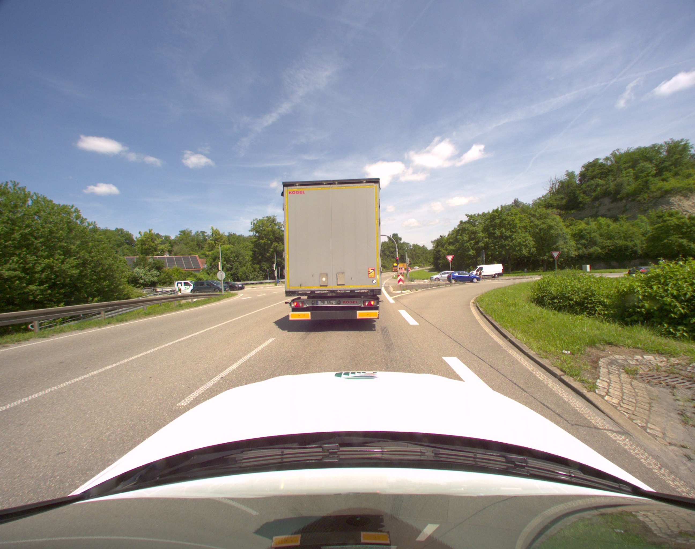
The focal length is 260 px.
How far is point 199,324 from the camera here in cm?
861

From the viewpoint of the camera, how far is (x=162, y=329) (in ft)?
25.8

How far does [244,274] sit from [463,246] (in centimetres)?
4442

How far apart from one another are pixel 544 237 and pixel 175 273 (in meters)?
75.0

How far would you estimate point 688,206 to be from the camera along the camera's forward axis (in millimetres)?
74672

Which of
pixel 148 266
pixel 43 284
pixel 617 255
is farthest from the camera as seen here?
pixel 617 255

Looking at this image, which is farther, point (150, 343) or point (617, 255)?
point (617, 255)

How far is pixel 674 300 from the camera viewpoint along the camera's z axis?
506cm

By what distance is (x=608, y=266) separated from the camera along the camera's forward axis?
54.1 m

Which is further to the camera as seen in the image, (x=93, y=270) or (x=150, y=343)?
(x=93, y=270)

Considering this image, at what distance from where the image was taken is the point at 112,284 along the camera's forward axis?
17.3 m

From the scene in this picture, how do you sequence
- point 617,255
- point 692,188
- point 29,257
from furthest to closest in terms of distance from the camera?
point 692,188, point 617,255, point 29,257

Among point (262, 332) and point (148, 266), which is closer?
point (262, 332)

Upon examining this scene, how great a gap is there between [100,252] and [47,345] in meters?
13.4

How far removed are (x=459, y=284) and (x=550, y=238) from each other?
1277 inches

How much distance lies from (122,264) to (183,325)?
47.5ft

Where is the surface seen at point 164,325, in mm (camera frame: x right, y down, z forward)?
(-6142, 1706, 8514)

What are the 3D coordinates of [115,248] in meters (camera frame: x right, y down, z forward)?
(-15.47, -1.60, 17.00)

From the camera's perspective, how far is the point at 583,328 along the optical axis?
16.4ft

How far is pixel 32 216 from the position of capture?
1429 centimetres

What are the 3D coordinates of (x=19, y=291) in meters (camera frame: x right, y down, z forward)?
(-16.26, 0.88, 12.70)

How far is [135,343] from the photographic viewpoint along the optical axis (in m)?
6.17

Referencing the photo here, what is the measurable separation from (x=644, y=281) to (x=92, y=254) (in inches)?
940
